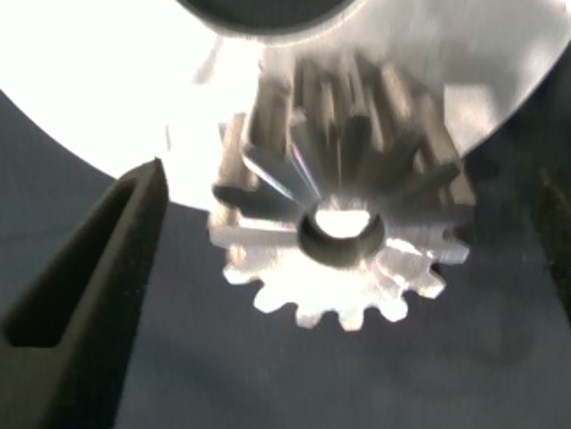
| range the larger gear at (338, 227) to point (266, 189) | 19 mm |
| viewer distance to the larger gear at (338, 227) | 117 mm |
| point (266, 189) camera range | 106 mm |
